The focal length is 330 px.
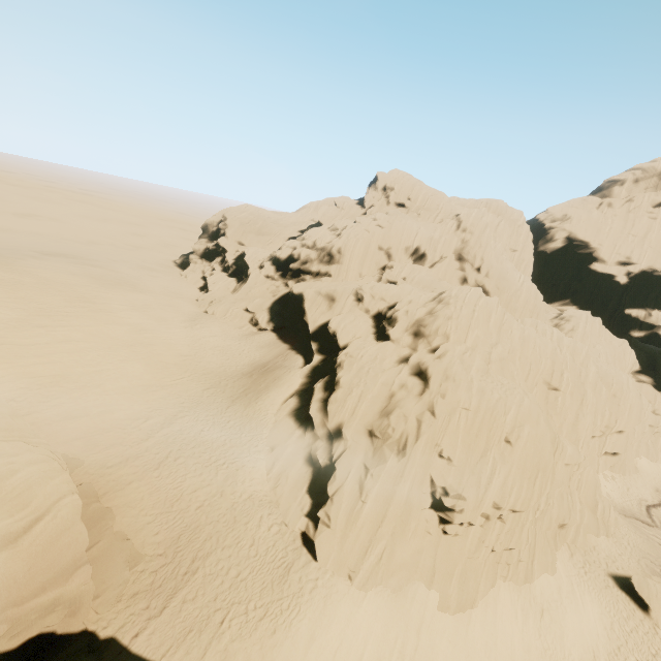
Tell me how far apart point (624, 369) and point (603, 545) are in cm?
2905

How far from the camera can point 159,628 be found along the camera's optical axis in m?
13.5

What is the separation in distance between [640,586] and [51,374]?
42.6 m

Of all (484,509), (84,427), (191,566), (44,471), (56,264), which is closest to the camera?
(44,471)

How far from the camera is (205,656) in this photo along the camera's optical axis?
1297cm

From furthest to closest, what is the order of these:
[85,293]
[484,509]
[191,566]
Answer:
[85,293] > [484,509] > [191,566]

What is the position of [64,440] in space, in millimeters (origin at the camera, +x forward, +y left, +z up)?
(18812, 15138, -6261)

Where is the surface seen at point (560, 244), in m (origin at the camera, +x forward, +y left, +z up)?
(54.66, -38.00, 14.26)

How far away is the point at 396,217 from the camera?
4472cm

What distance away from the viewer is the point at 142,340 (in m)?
31.0

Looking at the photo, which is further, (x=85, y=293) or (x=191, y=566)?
(x=85, y=293)

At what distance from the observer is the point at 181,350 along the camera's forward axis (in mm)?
33219

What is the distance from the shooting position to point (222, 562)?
16.1 m

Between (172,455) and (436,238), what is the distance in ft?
130

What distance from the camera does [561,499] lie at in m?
26.1

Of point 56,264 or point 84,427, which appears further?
point 56,264

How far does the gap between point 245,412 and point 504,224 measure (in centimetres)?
4790

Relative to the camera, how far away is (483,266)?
4381 cm

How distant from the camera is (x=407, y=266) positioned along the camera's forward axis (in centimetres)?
4262

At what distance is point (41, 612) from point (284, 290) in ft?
130

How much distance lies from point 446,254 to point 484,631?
3987cm

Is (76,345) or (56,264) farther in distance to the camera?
(56,264)

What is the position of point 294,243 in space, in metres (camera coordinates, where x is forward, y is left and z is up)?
(49.12, 5.30, 12.97)
